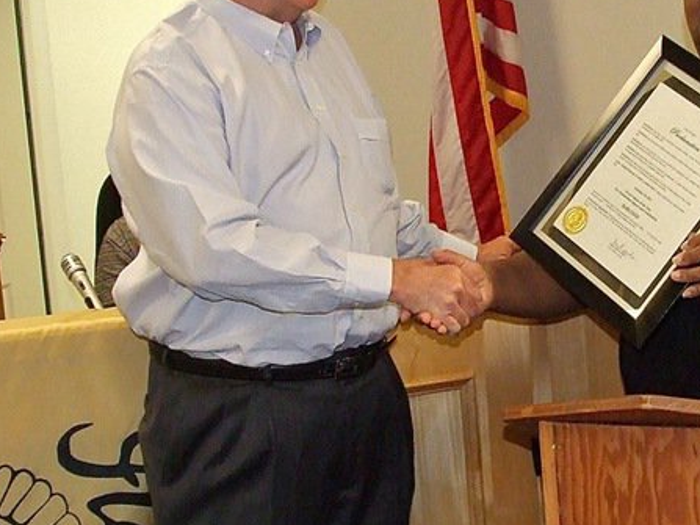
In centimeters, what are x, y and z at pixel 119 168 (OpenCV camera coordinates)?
(-32, -13, 210)

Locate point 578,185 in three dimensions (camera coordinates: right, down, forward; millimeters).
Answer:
(341, -115, 2154)

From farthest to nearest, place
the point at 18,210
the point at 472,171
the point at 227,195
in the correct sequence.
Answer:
1. the point at 18,210
2. the point at 472,171
3. the point at 227,195

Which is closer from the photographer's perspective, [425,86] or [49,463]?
[49,463]

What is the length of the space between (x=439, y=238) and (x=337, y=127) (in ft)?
1.28

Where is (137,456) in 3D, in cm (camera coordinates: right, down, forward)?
(-32, 30, 233)

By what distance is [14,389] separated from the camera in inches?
90.0

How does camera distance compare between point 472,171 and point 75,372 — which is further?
point 472,171

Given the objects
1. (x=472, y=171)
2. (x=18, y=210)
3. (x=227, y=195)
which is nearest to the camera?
(x=227, y=195)

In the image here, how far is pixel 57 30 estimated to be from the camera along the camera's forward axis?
7105mm

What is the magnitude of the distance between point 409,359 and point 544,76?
2.45 metres

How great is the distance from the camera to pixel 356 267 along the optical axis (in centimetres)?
204

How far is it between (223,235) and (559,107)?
295 cm

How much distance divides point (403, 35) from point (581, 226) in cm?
305

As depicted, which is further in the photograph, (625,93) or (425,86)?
(425,86)

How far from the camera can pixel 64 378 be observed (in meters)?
2.31

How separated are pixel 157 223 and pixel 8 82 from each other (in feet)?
13.9

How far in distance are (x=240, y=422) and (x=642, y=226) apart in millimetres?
636

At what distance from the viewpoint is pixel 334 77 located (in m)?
2.26

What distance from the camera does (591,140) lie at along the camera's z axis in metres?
2.17

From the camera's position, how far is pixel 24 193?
20.2 feet

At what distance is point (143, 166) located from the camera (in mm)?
2044

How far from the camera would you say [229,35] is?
2147mm
